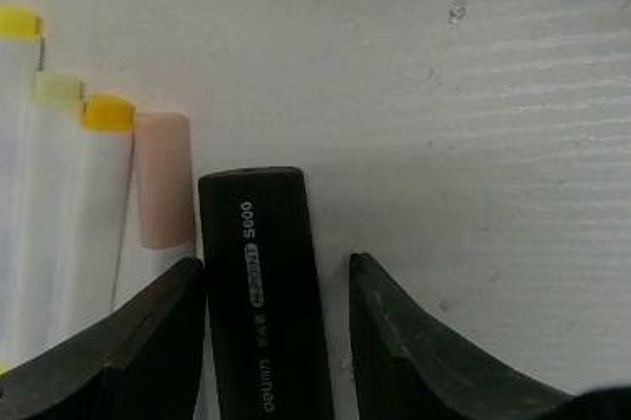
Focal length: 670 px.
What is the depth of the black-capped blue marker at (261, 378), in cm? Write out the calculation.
Real size: about 2.5 cm
Edges: (216, 384), (327, 371)
Size in the image = sqrt((327 - 216)^2 + (384 - 371)^2) = 112 px
Distance from the camera = focal length * real size / size in the image = 670 * 2.5 / 112 = 15.0 cm
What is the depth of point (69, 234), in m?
0.161
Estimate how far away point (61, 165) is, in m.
0.158
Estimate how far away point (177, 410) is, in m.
0.112
